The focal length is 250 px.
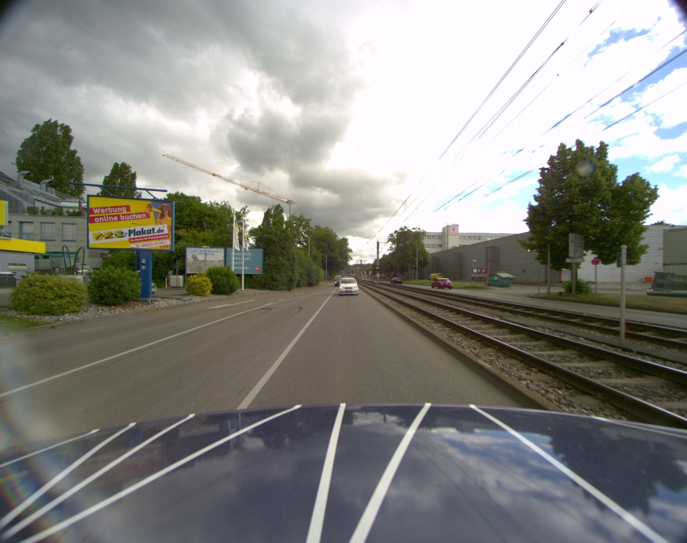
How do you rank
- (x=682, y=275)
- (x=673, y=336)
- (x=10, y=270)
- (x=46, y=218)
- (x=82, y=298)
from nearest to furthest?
1. (x=673, y=336)
2. (x=82, y=298)
3. (x=10, y=270)
4. (x=682, y=275)
5. (x=46, y=218)

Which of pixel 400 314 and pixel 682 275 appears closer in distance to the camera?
pixel 400 314

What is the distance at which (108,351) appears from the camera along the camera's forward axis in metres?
5.91

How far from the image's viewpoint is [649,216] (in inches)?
648

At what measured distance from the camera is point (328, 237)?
78.0m

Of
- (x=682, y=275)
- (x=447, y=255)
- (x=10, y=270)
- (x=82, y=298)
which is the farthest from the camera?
(x=447, y=255)

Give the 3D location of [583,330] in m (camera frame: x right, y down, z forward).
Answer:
(6.54, 1.61, 6.83)

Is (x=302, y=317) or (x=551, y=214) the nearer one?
(x=302, y=317)

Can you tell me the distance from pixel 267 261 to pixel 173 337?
19.6 metres

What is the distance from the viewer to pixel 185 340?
22.8 feet

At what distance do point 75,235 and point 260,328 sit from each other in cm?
3260

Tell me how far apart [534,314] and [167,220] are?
18.1 m

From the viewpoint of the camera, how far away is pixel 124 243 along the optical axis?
12.7 meters

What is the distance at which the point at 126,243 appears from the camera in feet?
41.8

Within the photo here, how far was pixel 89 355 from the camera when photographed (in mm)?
5606

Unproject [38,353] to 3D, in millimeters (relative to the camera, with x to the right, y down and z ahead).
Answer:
(-6934, 1865, 5659)

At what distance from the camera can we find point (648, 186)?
17.2m

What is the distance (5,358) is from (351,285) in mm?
18483

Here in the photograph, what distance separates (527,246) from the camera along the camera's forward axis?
21499 mm

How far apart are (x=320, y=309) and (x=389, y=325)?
515 cm

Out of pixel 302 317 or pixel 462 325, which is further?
pixel 302 317

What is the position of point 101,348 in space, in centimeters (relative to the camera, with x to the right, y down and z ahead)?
(-590, 189, 608)

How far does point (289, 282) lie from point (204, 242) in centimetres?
2336
